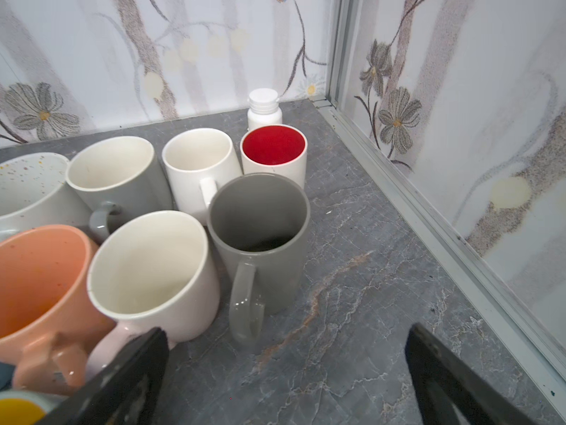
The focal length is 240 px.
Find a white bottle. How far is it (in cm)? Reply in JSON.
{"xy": [264, 114], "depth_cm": 32.6}
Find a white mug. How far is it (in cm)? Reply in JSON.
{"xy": [198, 155], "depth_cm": 31.3}
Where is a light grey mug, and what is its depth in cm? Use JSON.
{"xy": [115, 173], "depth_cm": 27.7}
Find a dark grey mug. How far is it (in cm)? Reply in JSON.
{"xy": [259, 208], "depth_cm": 23.5}
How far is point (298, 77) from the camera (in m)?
0.564
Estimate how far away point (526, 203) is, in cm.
27.3
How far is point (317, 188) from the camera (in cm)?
36.3
